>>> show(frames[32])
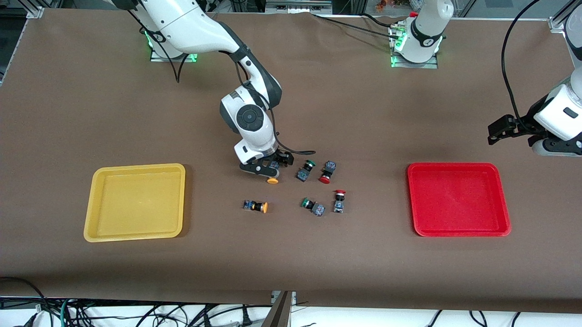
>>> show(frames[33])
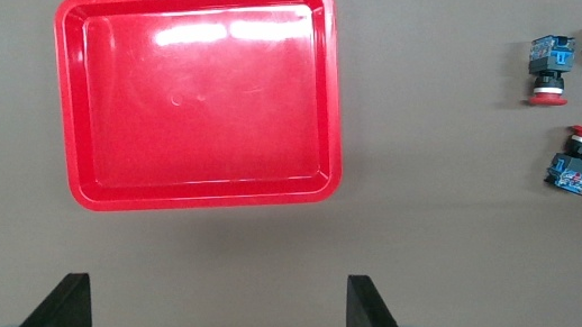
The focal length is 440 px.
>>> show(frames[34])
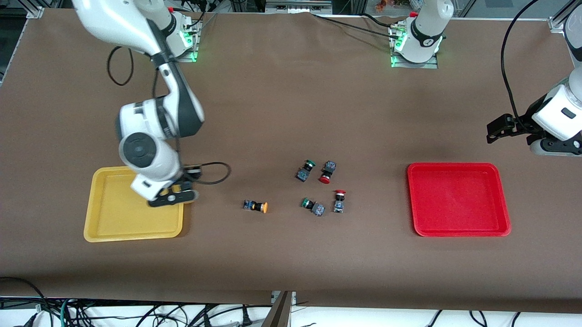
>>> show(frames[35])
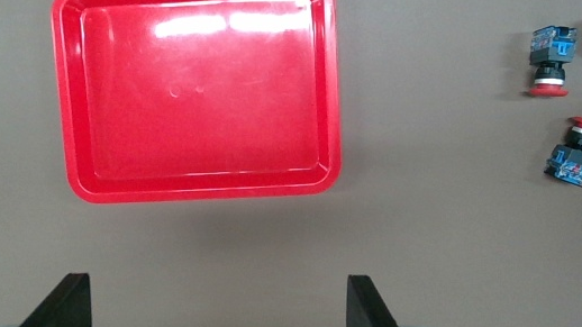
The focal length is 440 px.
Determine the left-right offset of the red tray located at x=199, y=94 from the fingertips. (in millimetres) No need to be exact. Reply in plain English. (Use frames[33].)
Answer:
Relative to the jaws, the side-to-side position of the red tray located at x=199, y=94 is 50mm to the left.
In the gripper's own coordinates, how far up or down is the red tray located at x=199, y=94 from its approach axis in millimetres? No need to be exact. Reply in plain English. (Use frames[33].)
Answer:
In the gripper's frame, the red tray located at x=199, y=94 sits relative to its pointing line, up or down, at 59mm up.
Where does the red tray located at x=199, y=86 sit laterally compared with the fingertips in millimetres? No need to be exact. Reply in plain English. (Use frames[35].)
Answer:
The horizontal offset in the image from the tool tip to the red tray located at x=199, y=86 is 50mm to the left.
